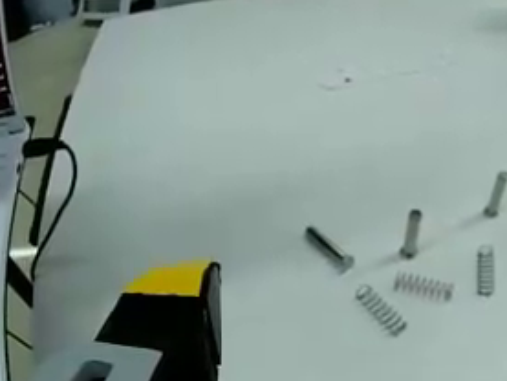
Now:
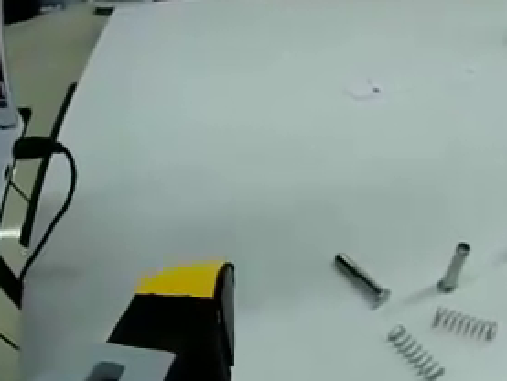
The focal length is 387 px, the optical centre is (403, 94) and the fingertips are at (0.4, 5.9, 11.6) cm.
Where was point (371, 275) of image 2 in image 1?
[336, 244]
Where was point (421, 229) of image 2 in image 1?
[387, 203]
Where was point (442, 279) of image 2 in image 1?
[402, 246]
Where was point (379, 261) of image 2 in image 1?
[345, 231]
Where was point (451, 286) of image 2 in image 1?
[411, 253]
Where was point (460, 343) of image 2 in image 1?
[420, 302]
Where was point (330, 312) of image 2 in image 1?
[301, 277]
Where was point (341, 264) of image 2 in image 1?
[311, 235]
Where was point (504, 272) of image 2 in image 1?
[462, 238]
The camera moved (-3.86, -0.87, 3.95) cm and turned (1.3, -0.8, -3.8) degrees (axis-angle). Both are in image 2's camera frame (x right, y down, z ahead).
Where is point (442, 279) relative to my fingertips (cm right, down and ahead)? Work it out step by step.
Same point in image 1: (402, 246)
Lens distortion: noticeable, but triangulation still works here
With the camera's turn undone = (402, 246) rotated by (-1.3, 0.8, 3.8) degrees = (397, 256)
Disparity in x = 397 - 442 = -45 px
Pixels from centre = 397 - 403 = -6 px
Depth = (focal length · move right - pixels from centre · move ahead) / disparity = (387 · (-3.86) - (-6) · 3.95) / (-45) = (-1493.82 - (-23.7)) / (-45) = -1470.12 / (-45) = 32.7 cm
Right of the camera ≈ 3.6 cm
Down from the camera ≈ 17.0 cm
From the fingertips = (right, down, depth) - fingertips = (3.6, 17.0, 32.7) - (0.4, 5.9, 11.6) = (3.2, 11.1, 21.1) cm
Between the fingers? no
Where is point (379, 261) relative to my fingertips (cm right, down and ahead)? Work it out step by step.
Same point in image 1: (345, 231)
Lens distortion: noticeable, but triangulation still works here
With the camera's turn undone = (345, 231) rotated by (-1.3, 0.8, 3.8) degrees = (341, 237)
Disparity in x = 341 - 379 = -38 px
Pixels from centre = 341 - 403 = -62 px
Depth = (focal length · move right - pixels from centre · move ahead) / disparity = (387 · (-3.86) - (-62) · 3.95) / (-38) = (-1493.82 - (-244.9)) / (-38) = -1248.92 / (-38) = 32.9 cm
Right of the camera ≈ -2.1 cm
Down from the camera ≈ 15.1 cm
From the fingertips = (right, down, depth) - fingertips = (-2.1, 15.1, 32.9) - (0.4, 5.9, 11.6) = (-2.5, 9.2, 21.3) cm
Between the fingers? no
